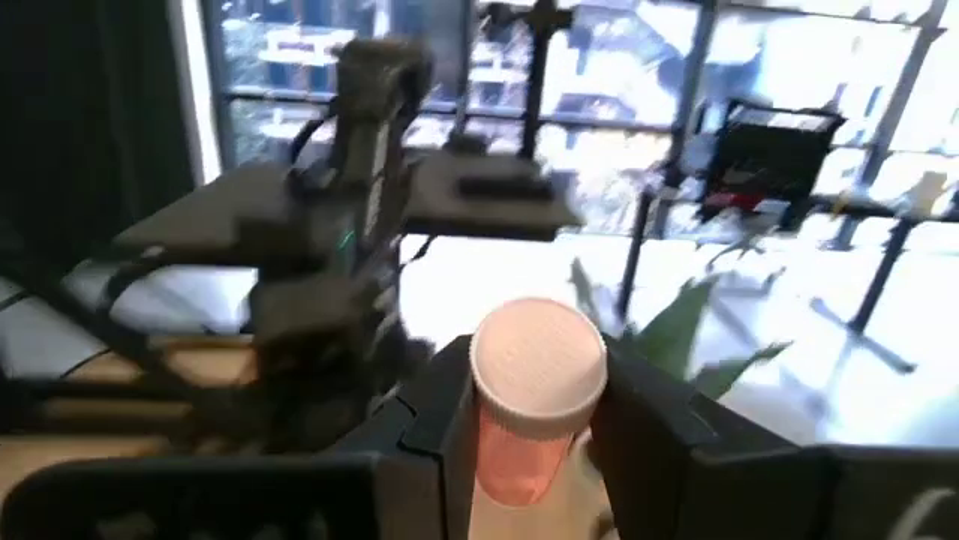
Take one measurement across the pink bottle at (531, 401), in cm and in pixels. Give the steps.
Physical span ~ 2.1 cm
Edges: (480, 404), (599, 398)
Span in the image = sqrt((599 - 480)**2 + (404 - 398)**2) = 119 px
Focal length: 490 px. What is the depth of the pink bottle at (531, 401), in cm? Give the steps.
Depth = focal length * physical span / span in the image = 490 * 2.1 / 119 = 8.6 cm
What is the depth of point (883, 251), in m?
2.734
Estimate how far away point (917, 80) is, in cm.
303.6
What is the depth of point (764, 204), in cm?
217.4
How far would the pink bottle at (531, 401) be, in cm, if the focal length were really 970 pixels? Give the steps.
Depth = focal length * physical span / span in the image = 970 * 2.1 / 119 = 17.1 cm
